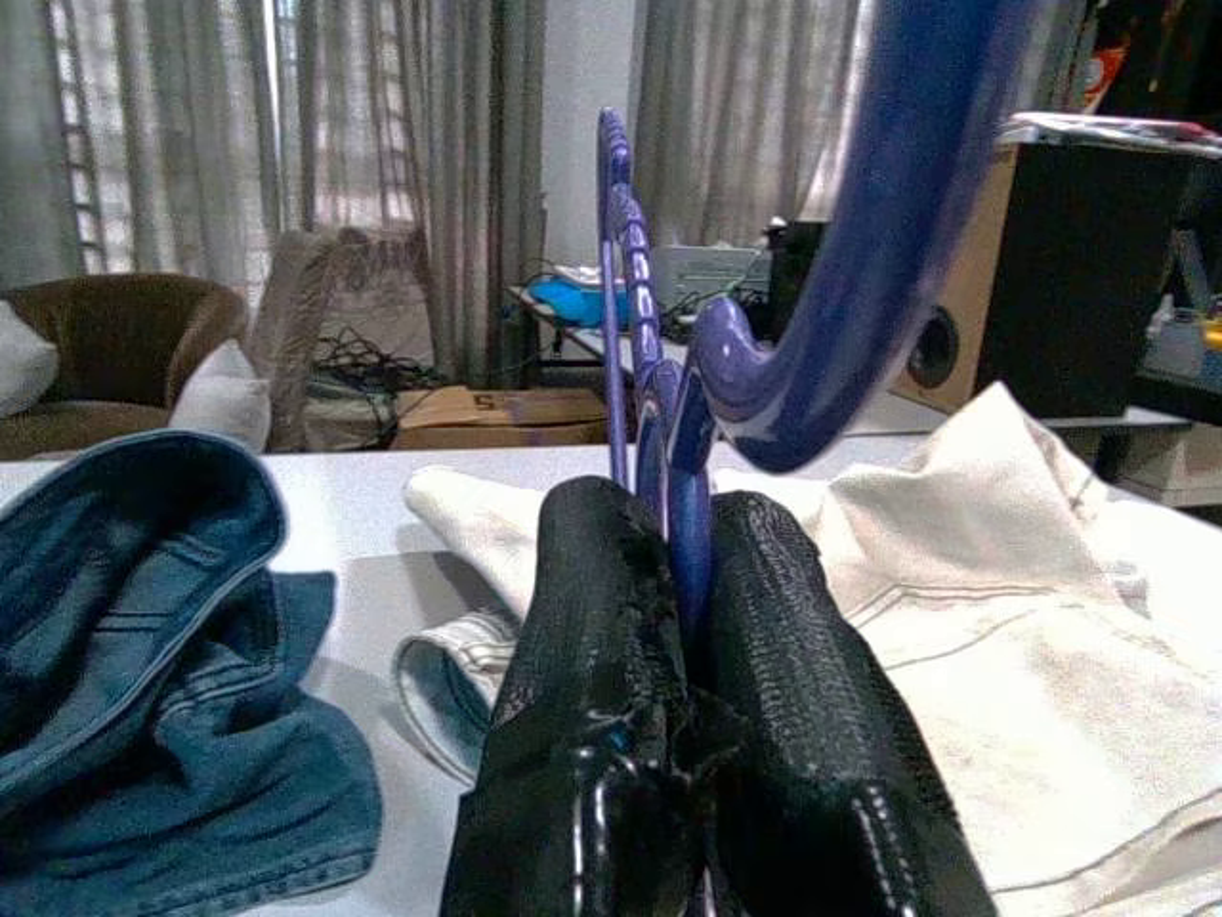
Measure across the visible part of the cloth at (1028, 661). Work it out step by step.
Actual size: about 19.3 cm
Edge pixels: (898, 468), (1157, 853)
Size in the image = sqrt((1157 - 898)^2 + (853 - 468)^2) = 464 px
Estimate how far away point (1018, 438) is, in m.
0.40
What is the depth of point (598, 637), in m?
0.06
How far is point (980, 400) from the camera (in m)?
0.41
